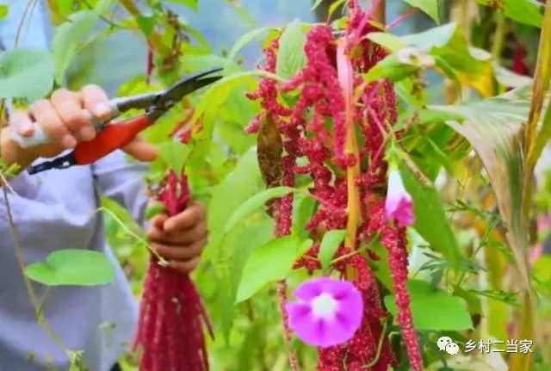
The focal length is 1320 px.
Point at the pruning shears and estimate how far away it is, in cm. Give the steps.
Pixel: (119, 128)
Endpoints: (27, 168), (219, 75)
Span in the image = sqrt((219 - 27)^2 + (168 - 75)^2) = 213 px
Actual span ≈ 22.4 cm
Distance = focal length * actual span / span in the image = 1320 * 22.4 / 213 = 138.8 cm
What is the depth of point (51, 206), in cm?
178.5
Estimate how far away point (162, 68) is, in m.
1.629
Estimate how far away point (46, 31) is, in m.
1.916
